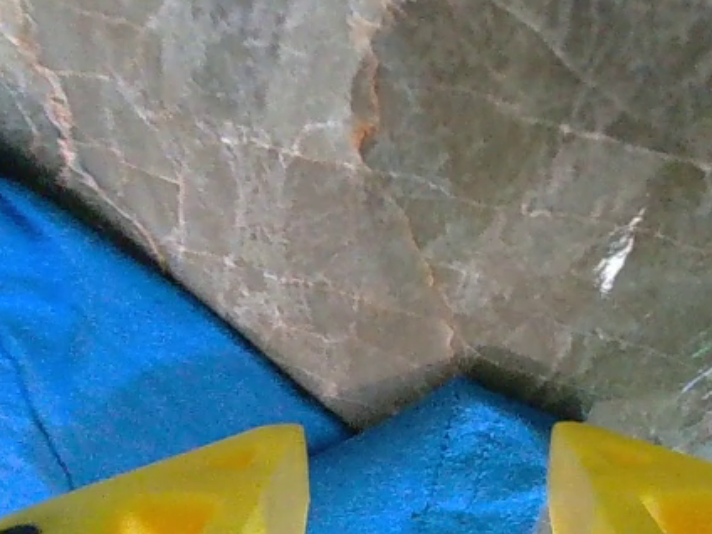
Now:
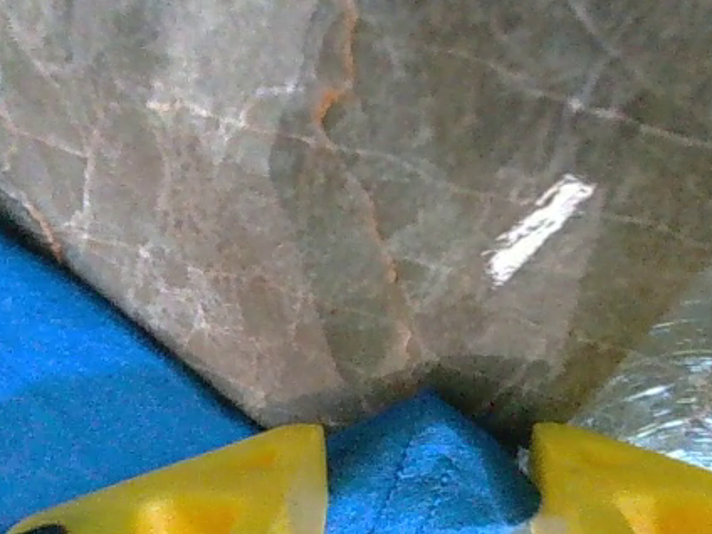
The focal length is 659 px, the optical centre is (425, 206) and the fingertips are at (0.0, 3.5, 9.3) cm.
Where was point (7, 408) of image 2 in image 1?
[128, 393]
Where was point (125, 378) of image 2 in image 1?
[218, 369]
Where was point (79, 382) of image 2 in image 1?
[183, 371]
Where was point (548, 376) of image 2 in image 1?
[578, 371]
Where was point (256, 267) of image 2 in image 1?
[318, 274]
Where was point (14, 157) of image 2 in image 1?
[125, 185]
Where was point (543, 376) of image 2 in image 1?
[573, 371]
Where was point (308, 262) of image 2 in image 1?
[359, 269]
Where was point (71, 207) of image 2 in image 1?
[170, 224]
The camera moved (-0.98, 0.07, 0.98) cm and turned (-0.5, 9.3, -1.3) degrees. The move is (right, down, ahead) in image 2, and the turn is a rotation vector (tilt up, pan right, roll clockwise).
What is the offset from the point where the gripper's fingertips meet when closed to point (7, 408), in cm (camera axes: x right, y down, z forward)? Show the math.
Match in image 1: (128, 393)
Lens distortion: small, but the parallax is too slight for a reliable depth
Estimated depth ≈ 11.4 cm
Right of the camera = (x - centre x) × depth / focal length = (7 - 425) × 11.4 / 659 = -7.2 cm
Down from the camera = (y - centre y) × depth / focal length = (408 - 206) × 11.4 / 659 = 3.5 cm
Offset = (right, down, depth) - fingertips = (-7.2, 3.5, 11.4) - (0.0, 3.5, 9.3) = (-7.2, 0.0, 2.1) cm
Would the fingertips close on that exact spot? no
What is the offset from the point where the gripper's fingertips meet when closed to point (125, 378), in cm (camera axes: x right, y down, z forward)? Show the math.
Match in image 1: (218, 369)
Lens distortion: small
With the camera's turn undone = (218, 369) rotated by (0.5, -9.3, 1.3) degrees = (90, 368)
Disparity in x = 90 - 125 = -35 px
Pixels from centre = 90 - 425 = -335 px
Depth = (focal length × move right - pixels from centre × move ahead) / disparity = (659 × (-0.98) - (-335) × 0.98) / (-35) = (-645.82 - (-328.3)) / (-35) = -317.52 / (-35) = 9.1 cm
Right of the camera = (x - centre x) × depth / focal length = (125 - 425) × 9.1 / 659 = -4.1 cm
Down from the camera = (y - centre y) × depth / focal length = (378 - 206) × 9.1 / 659 = 2.4 cm
Offset = (right, down, depth) - fingertips = (-4.1, 2.4, 9.1) - (0.0, 3.5, 9.3) = (-4.1, -1.1, -0.2) cm
Would the fingertips close on that exact spot? maybe
